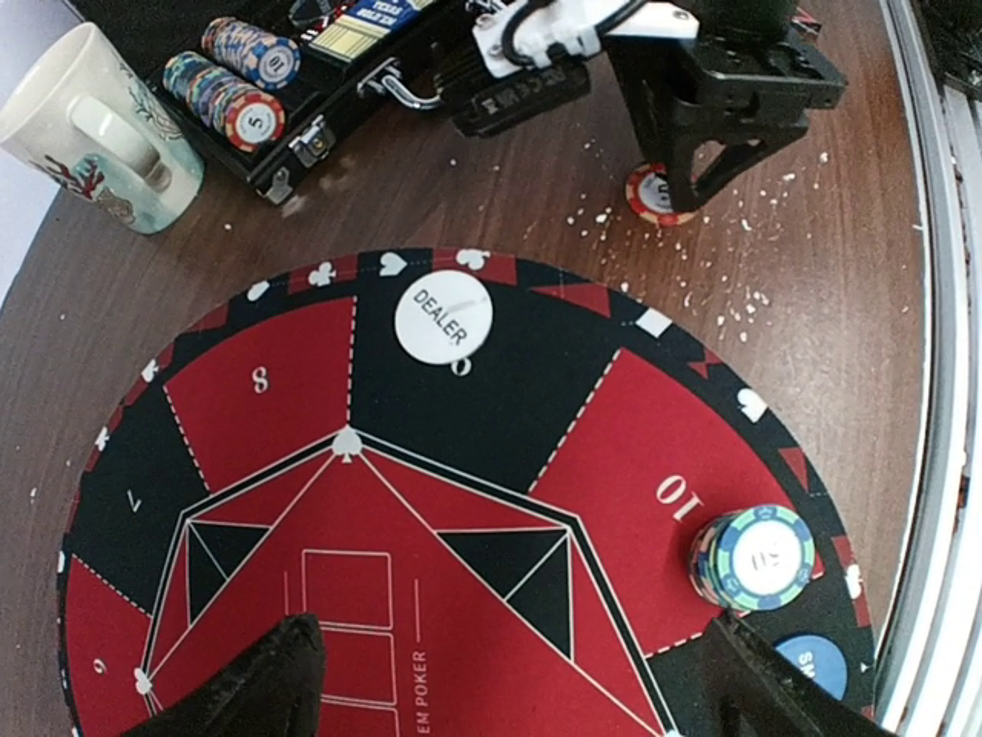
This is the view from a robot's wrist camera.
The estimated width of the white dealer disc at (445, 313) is five centimetres.
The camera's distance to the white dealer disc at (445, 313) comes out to twenty-four centimetres.
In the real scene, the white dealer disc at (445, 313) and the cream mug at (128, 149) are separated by nineteen centimetres, point to point.
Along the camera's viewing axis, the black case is twenty-six centimetres out.
